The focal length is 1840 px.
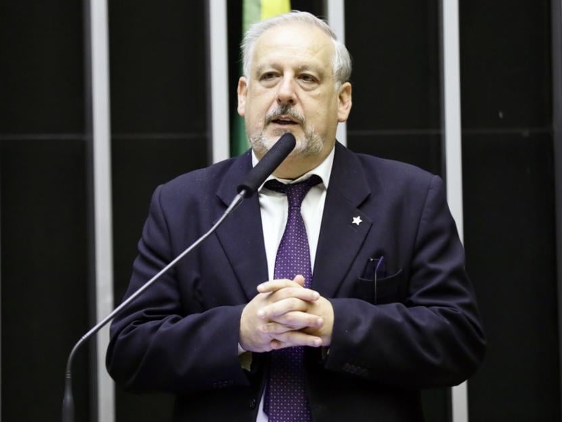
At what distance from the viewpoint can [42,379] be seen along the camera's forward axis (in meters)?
8.90

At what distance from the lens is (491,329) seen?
926 centimetres

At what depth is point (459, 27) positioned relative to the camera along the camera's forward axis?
915cm

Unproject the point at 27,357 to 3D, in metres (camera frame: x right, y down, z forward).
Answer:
(-1.22, 0.71, 8.91)

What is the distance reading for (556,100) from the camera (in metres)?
9.14

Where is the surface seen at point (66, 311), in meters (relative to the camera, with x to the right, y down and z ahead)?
(-1.04, 0.49, 8.97)

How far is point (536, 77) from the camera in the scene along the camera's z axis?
9.22 metres

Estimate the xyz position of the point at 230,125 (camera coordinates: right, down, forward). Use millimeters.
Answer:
(-248, -416, 9032)

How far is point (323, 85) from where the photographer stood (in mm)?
4482

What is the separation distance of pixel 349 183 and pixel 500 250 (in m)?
4.98

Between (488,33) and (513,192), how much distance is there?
0.81m

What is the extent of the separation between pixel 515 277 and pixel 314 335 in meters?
5.51

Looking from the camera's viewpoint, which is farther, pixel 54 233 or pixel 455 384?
pixel 54 233

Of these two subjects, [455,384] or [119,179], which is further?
[119,179]

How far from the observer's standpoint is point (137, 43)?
9072 mm

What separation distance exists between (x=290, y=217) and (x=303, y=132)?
20 centimetres

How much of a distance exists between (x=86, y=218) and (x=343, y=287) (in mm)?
5034

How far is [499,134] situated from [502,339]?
103 cm

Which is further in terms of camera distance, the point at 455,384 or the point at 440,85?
the point at 440,85

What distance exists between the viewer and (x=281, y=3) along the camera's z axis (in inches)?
354

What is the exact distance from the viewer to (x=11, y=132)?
8.90m
